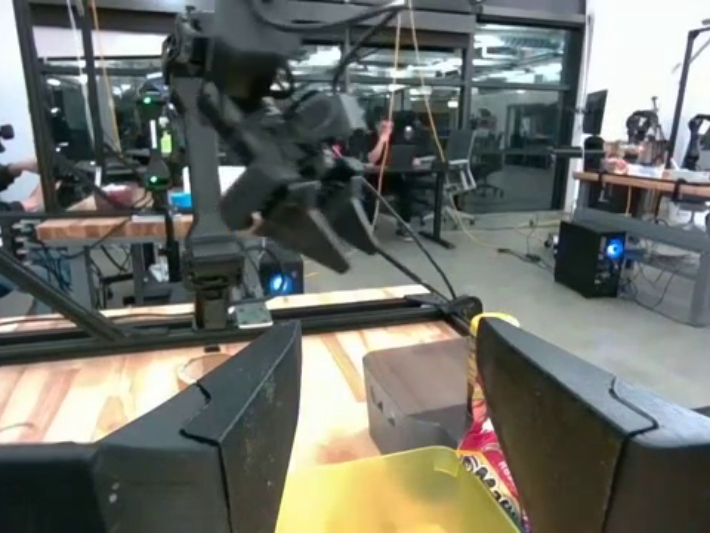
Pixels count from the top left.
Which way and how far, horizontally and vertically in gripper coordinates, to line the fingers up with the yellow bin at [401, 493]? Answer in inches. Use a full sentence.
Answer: Aligning the claw with the yellow bin at [401, 493] in gripper coordinates takes 1.0 in to the right and 9.6 in down.
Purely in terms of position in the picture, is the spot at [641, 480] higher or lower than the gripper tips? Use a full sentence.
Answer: The spot at [641, 480] is lower in the picture.
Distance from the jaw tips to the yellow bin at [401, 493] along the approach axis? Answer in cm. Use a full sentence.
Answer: Counting only the direction the gripper points, the yellow bin at [401, 493] is ahead of the jaw tips by 19.2 cm.
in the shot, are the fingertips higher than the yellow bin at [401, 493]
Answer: Yes.
